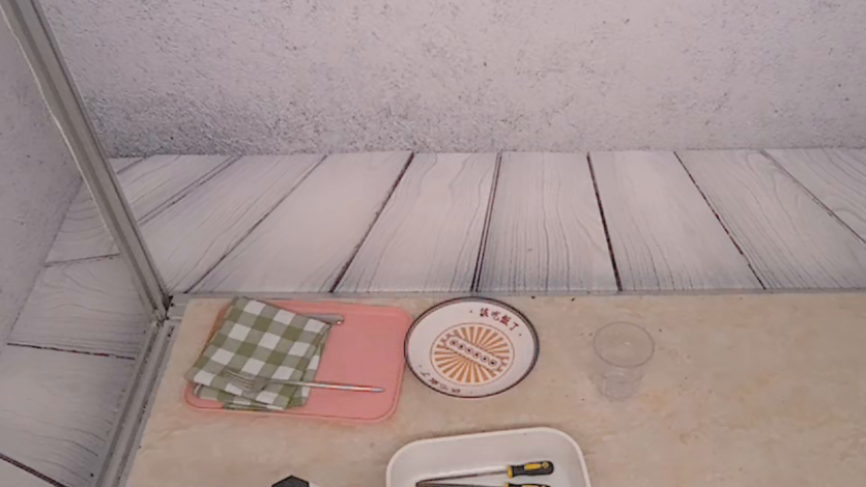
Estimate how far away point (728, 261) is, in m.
1.233
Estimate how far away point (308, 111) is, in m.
1.036
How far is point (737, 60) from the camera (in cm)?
98.3
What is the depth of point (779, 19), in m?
0.940
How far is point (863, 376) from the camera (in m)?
1.139
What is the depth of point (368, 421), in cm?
108.0
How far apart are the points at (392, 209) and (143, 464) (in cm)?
49.5
